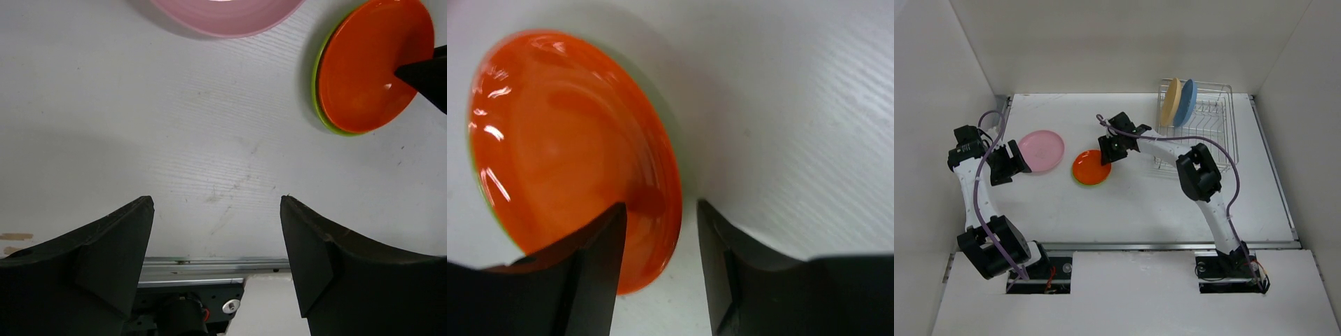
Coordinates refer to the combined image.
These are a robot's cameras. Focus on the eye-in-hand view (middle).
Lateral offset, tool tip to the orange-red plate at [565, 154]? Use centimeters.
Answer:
Approximately 5.9 centimeters to the left.
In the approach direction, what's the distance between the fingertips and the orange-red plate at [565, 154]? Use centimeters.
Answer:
Roughly 3.4 centimeters.
